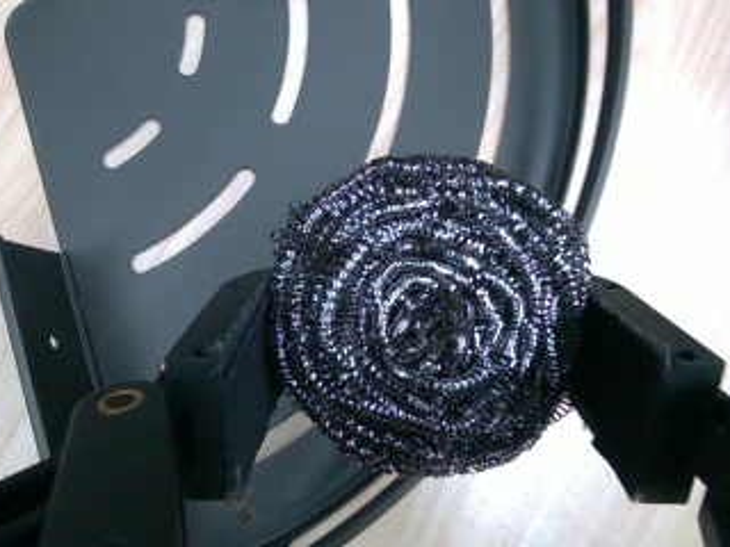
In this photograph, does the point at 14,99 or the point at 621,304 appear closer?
the point at 621,304

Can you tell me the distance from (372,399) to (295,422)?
0.118m

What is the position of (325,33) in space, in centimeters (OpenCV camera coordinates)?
(-1.6, -9.6, 19.7)

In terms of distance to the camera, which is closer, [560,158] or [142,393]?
[142,393]

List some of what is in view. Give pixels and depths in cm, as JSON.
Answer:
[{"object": "round steel wool scourer", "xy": [432, 311], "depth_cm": 7.1}, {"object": "tray", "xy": [122, 103], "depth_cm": 19.2}]

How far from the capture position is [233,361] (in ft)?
0.228

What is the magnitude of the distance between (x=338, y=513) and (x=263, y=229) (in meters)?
0.109

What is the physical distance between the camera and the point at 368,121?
7.63 inches

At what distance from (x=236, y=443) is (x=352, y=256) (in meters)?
0.031

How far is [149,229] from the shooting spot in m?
0.188

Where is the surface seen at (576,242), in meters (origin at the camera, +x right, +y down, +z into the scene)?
(0.033, -0.005, 0.077)

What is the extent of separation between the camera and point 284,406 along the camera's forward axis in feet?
0.598

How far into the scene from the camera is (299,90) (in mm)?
194

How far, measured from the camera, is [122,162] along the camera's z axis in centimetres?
19.0

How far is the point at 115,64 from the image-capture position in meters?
0.193

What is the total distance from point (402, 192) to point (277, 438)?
13.5cm

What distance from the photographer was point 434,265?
0.072m
